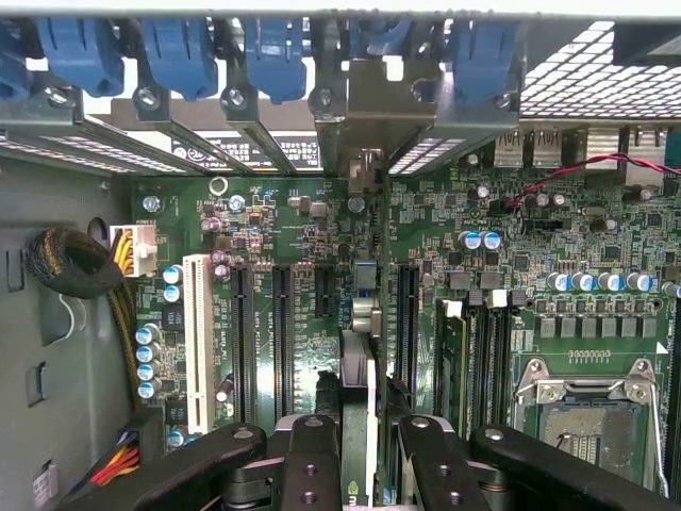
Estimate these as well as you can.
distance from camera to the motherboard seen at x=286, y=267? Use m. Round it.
Approx. 0.20 metres
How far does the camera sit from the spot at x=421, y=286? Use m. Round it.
Approx. 0.21 metres
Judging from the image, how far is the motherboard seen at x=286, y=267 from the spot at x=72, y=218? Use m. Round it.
Approx. 0.09 metres
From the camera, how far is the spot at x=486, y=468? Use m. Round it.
Approx. 0.09 metres
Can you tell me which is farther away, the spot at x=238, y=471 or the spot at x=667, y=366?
The spot at x=667, y=366
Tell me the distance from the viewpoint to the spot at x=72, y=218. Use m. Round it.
Approx. 0.17 metres
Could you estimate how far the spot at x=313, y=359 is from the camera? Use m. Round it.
Approx. 0.21 metres
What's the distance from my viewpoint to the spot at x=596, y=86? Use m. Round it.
Approx. 0.13 metres
